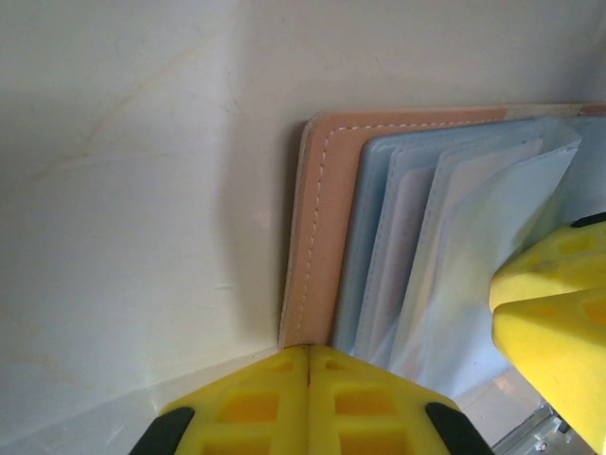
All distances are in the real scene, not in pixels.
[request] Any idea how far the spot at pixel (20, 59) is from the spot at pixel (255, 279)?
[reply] About 51 millimeters
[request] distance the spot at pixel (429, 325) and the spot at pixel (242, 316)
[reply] About 63 millimeters
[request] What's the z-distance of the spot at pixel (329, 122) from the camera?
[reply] About 66 millimeters
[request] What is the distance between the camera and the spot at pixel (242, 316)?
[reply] About 80 millimeters
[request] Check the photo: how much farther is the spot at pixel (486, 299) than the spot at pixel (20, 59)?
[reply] About 88 millimeters
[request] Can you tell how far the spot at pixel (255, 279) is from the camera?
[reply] About 77 millimeters
